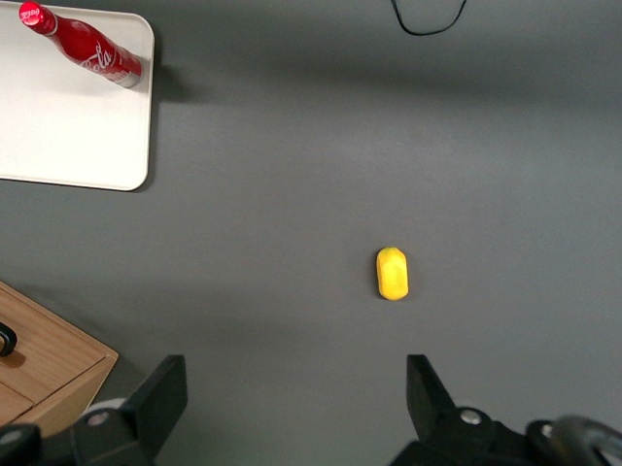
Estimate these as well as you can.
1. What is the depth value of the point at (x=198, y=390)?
632 millimetres
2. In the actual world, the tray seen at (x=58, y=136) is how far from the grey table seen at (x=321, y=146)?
416 millimetres
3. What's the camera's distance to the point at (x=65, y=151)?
591 millimetres
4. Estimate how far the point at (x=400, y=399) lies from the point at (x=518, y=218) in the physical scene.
352 millimetres
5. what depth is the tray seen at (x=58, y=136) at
588 millimetres
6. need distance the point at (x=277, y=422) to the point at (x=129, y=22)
686 millimetres
